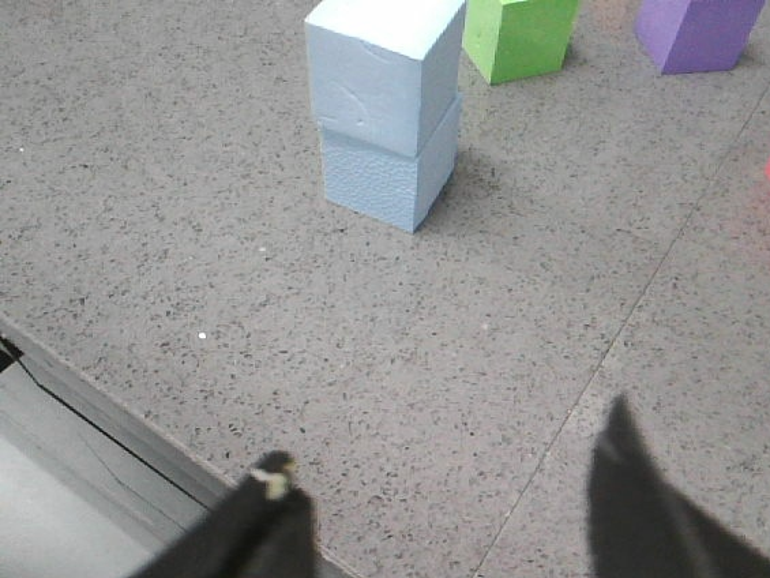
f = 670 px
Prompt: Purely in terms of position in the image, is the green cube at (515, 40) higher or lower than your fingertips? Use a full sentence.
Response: The green cube at (515, 40) is higher in the image.

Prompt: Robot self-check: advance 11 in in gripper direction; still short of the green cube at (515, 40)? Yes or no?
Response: Yes

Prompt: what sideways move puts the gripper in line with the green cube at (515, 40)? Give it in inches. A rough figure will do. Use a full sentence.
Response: The side-to-side move that centers the gripper on the green cube at (515, 40) is 2 in right.

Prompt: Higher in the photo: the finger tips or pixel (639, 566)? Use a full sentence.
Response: In the photo, the finger tips appear higher than pixel (639, 566).

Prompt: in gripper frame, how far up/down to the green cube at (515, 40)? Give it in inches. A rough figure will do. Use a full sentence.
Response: The gripper's vertical error to the green cube at (515, 40), expressed in its own frame, is 3 in up.

